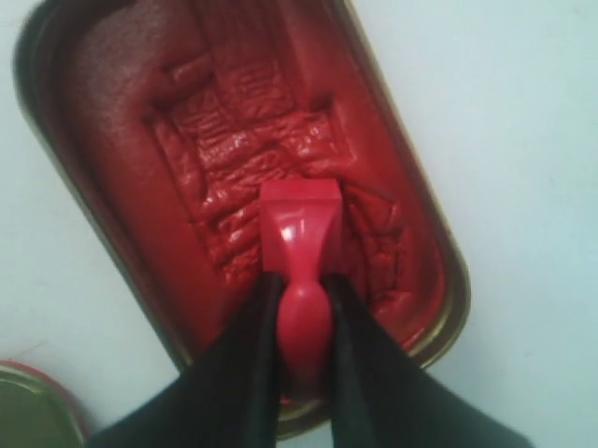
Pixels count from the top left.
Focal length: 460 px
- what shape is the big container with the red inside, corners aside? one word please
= rectangular
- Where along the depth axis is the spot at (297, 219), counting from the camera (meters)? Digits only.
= 0.102
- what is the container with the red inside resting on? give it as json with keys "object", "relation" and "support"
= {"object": "container with red inside", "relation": "on", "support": "pale surface"}
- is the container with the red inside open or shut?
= it's open
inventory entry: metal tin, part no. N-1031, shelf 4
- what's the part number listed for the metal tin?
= the part number listed is N-1031.
